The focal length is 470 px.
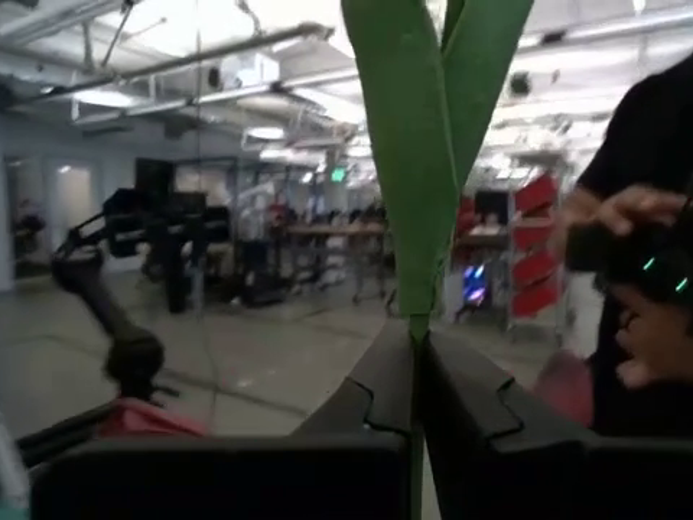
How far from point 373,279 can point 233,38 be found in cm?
300.1

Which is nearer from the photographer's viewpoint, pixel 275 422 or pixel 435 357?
pixel 435 357

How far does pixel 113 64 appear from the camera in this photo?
14.838 feet

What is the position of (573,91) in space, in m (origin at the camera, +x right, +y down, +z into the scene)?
(2.296, -1.698, 4.560)

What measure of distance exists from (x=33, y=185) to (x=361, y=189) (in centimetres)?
357.4

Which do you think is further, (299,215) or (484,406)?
(299,215)

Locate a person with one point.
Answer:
[661, 341]

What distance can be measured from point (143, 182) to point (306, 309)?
450.6 centimetres

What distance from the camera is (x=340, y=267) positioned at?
5.792 meters

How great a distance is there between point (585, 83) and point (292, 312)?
12.587 feet

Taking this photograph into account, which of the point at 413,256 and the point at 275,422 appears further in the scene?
the point at 275,422

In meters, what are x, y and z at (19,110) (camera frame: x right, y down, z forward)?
(-3.403, -1.559, 5.094)

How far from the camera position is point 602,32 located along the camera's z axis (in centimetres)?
367.6

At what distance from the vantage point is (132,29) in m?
4.083

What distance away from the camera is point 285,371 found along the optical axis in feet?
11.441

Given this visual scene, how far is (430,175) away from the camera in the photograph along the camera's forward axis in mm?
82

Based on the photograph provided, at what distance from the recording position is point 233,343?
4205 millimetres

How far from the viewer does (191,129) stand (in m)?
5.448
